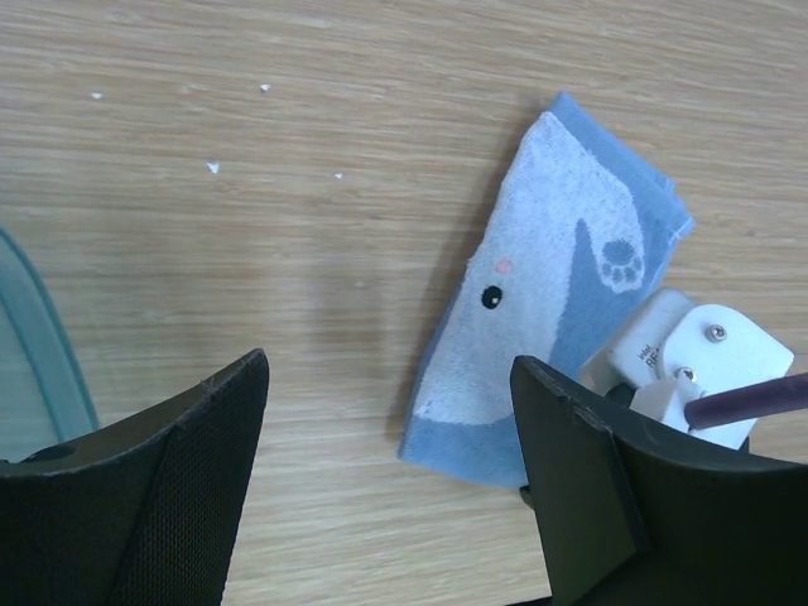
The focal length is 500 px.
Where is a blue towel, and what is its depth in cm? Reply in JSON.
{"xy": [587, 224], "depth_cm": 30.7}
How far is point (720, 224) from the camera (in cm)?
35.8
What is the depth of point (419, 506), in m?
0.295
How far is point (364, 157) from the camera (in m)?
0.283
